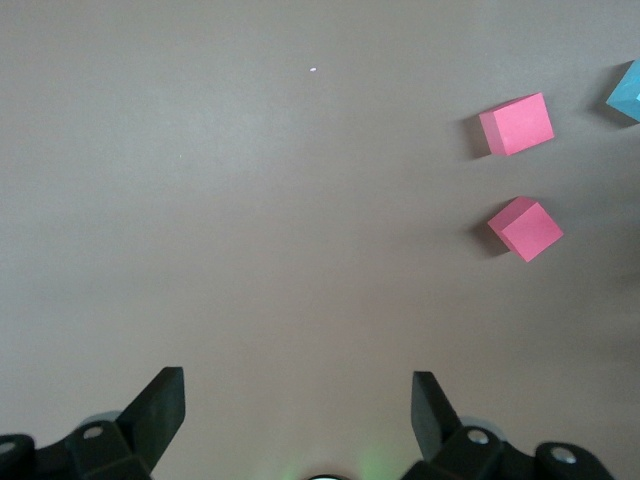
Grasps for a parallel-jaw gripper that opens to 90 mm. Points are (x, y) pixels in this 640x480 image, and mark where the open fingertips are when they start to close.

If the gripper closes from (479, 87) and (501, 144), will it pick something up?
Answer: No

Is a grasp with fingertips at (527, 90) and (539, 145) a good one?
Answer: Yes

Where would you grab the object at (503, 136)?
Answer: [[499, 159], [527, 91]]

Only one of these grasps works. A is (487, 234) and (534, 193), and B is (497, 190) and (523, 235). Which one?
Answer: A

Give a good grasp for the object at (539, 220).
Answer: [[498, 246], [547, 208]]

